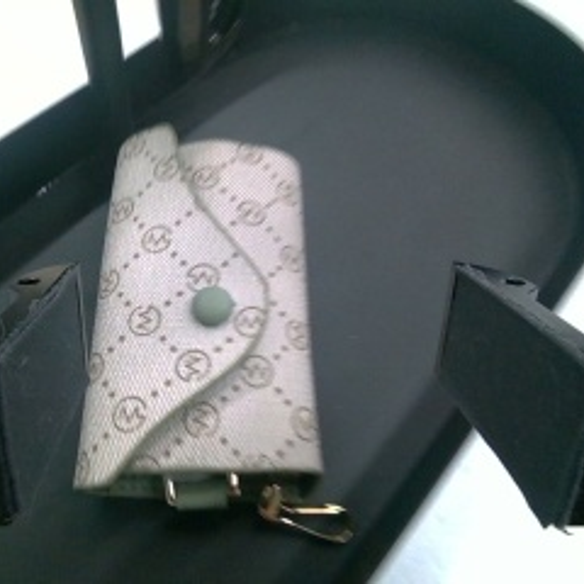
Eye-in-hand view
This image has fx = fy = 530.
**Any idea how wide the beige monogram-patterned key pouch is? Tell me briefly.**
About 5.6 cm across.

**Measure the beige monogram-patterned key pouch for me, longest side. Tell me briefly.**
10.6 cm end to end.

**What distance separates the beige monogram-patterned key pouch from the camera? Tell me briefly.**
Roughly 12.6 cm.

